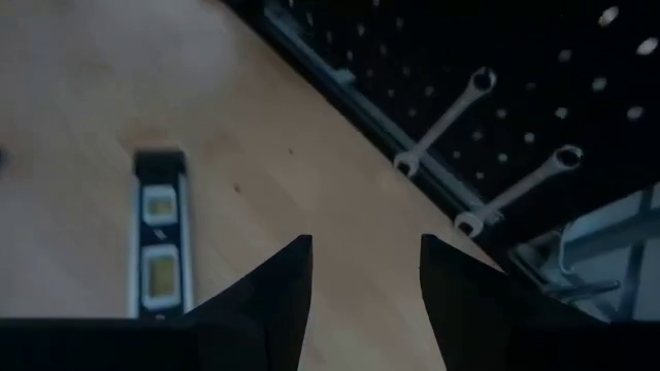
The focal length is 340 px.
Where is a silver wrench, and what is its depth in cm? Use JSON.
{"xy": [482, 78], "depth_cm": 29.5}
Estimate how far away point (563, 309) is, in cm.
6.0
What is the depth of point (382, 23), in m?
0.334
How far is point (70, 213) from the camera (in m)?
0.258
